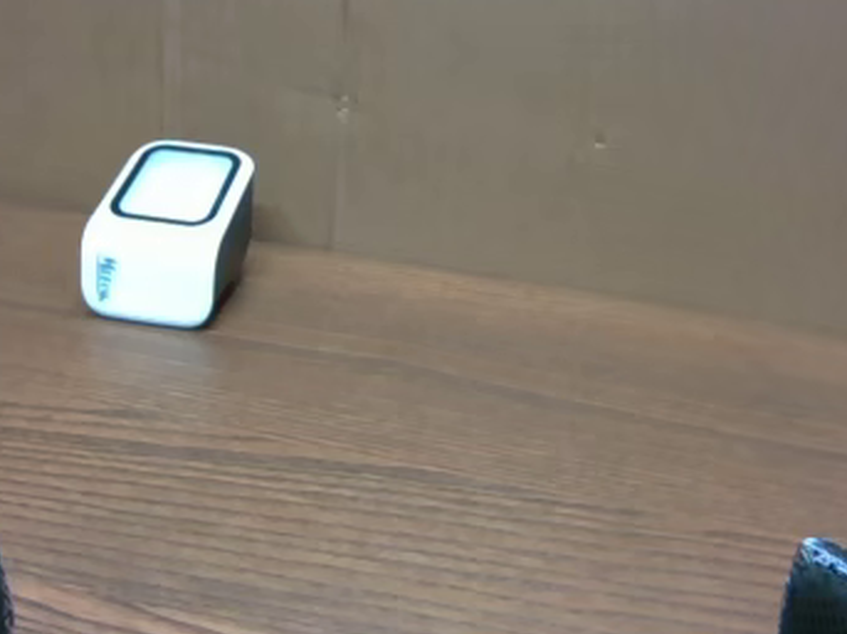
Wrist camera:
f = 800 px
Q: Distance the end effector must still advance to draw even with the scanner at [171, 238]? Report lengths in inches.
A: Approximately 15.7 in.
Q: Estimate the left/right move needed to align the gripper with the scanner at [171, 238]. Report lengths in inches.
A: 5.5 in left.
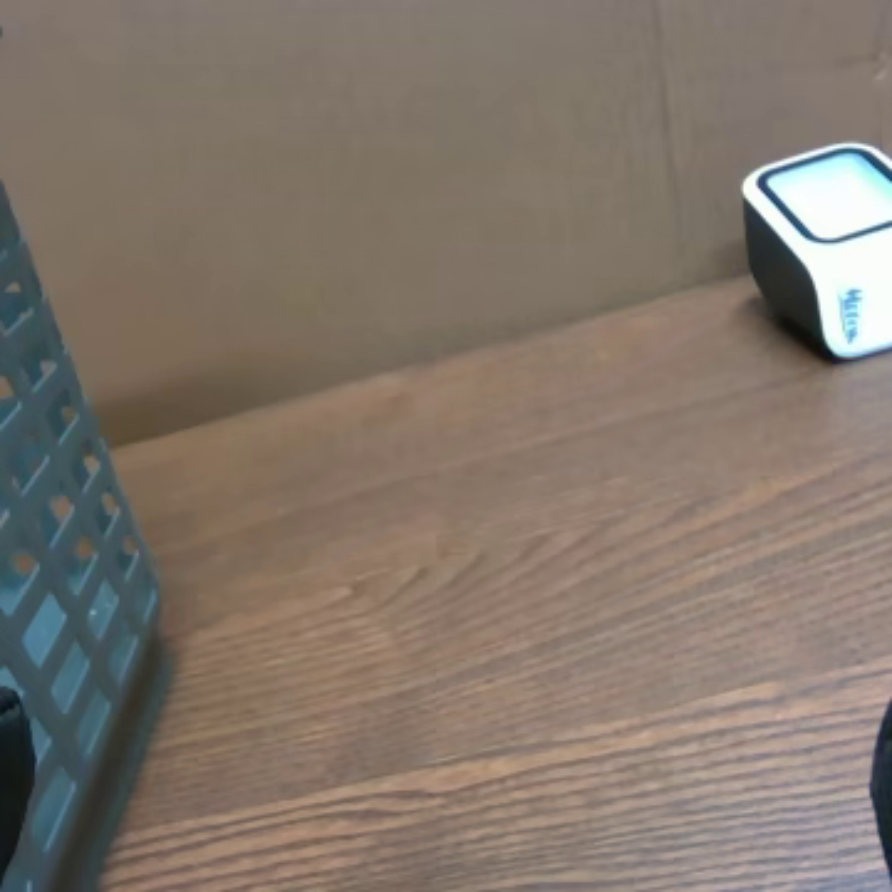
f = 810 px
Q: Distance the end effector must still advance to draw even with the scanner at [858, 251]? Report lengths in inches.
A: Approximately 14.8 in.
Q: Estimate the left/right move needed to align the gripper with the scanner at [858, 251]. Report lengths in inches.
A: 9.1 in right.
